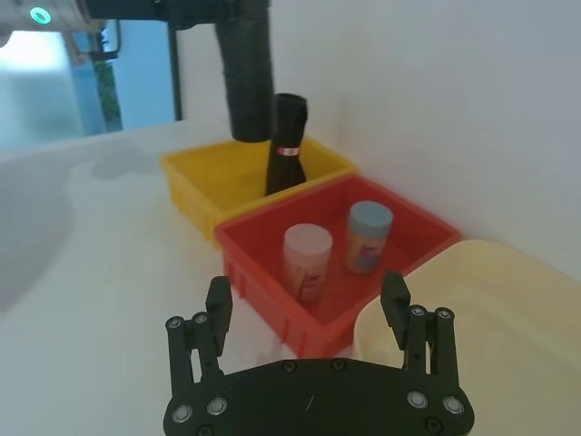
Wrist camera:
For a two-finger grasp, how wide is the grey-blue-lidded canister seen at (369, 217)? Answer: 1.7 inches
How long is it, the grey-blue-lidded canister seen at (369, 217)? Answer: 3.5 inches
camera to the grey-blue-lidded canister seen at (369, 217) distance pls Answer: 16.0 inches
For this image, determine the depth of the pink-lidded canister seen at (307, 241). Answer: 14.2 inches
